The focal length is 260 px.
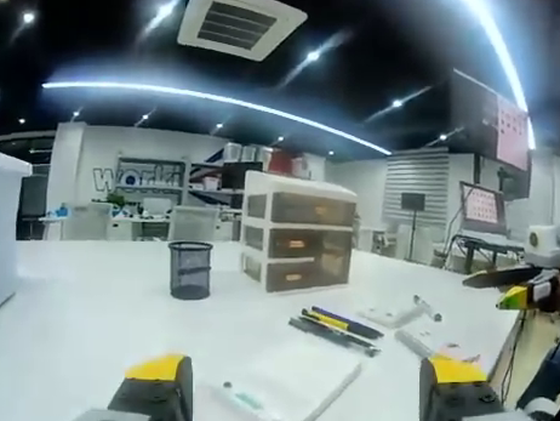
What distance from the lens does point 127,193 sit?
4484 millimetres

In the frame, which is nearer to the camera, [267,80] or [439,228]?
[267,80]

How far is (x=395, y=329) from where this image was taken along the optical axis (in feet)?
1.131

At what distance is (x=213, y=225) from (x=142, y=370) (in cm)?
224.1

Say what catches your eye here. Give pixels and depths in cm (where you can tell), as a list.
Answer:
- yellow barrel (327,322): 37.1 cm
- white worktop (72,319)
- black cap (426,308): 41.2 cm

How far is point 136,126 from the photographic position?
4.630 meters

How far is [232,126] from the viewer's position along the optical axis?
17.424 ft

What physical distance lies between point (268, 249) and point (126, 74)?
396.2cm

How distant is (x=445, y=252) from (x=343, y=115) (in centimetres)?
301.0

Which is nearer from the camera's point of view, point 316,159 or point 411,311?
point 411,311

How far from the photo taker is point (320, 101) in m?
3.827

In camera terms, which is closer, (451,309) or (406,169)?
(451,309)

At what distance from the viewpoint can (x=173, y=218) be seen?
206.8cm

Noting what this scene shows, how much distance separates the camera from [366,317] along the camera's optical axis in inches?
15.38

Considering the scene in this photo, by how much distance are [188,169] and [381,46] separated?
4125 millimetres

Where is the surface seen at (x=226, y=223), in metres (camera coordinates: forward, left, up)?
(2.937, 0.630, -0.148)

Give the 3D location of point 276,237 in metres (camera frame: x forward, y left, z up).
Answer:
(0.491, 0.006, -0.051)

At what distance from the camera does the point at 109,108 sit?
3.914 meters
